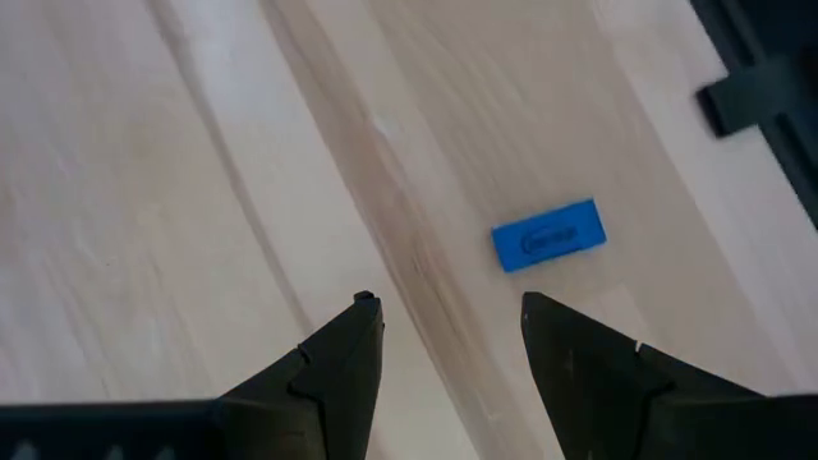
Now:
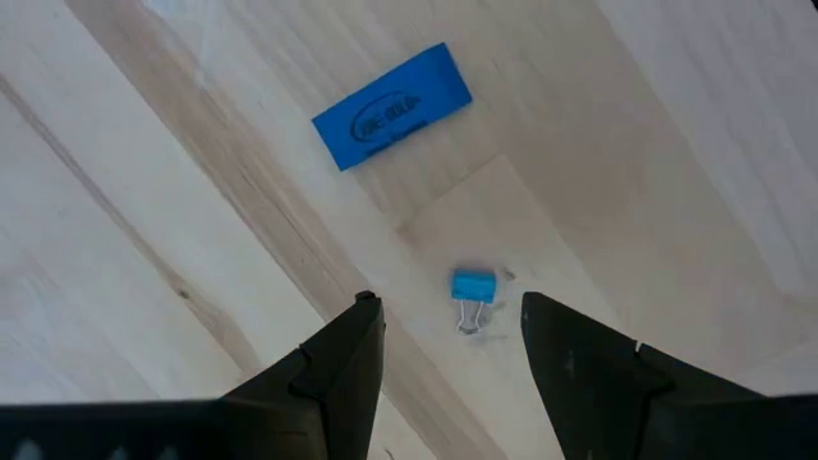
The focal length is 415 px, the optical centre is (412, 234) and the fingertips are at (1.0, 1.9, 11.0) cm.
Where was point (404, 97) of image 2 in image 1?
[566, 229]
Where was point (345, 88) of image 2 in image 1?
[517, 213]
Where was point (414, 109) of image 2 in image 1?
[572, 239]
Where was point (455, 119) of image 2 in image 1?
[591, 252]
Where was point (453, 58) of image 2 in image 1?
[597, 211]
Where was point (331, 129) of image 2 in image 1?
[503, 239]
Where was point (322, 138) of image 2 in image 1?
[497, 245]
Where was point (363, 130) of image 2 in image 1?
[531, 246]
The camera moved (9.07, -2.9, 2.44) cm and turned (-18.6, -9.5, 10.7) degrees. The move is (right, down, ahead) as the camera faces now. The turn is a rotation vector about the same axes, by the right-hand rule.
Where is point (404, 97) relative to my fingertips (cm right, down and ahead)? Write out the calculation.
In image 1: (566, 229)
Lens distortion: small
Corrected for the turn = (566, 229) rotated by (18.6, 9.5, -10.7) degrees = (648, 41)
Disparity in x = 648 - 404 = 244 px
Pixels from centre = 648 - 412 = 236 px
Depth = (focal length * move right - pixels from centre * move ahead) / disparity = (415 * 9.07 - 236 * 2.44) / 244 = (3764.05 - 575.84) / 244 = 3188.21 / 244 = 13.1 cm
Right of the camera = (x - centre x) * depth / focal length = (404 - 412) * 13.1 / 415 = -0.3 cm
Down from the camera = (y - centre y) * depth / focal length = (97 - 234) * 13.1 / 415 = -4.3 cm
Offset = (right, down, depth) - fingertips = (-0.3, -4.3, 13.1) - (1.0, 1.9, 11.0) = (-1.3, -6.2, 2.1) cm
Between the fingers? no
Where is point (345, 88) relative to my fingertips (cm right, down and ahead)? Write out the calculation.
In image 1: (517, 213)
Lens distortion: small
Corrected for the turn = (517, 213) rotated by (18.6, 9.5, -10.7) degrees = (586, 35)
Disparity in x = 586 - 345 = 241 px
Pixels from centre = 586 - 412 = 174 px
Depth = (focal length * move right - pixels from centre * move ahead) / disparity = (415 * 9.07 - 174 * 2.44) / 241 = (3764.05 - 424.56) / 241 = 3339.49 / 241 = 13.9 cm
Right of the camera = (x - centre x) * depth / focal length = (345 - 412) * 13.9 / 415 = -2.2 cm
Down from the camera = (y - centre y) * depth / focal length = (88 - 234) * 13.9 / 415 = -4.9 cm
Offset = (right, down, depth) - fingertips = (-2.2, -4.9, 13.9) - (1.0, 1.9, 11.0) = (-3.2, -6.8, 2.9) cm
Between the fingers? no
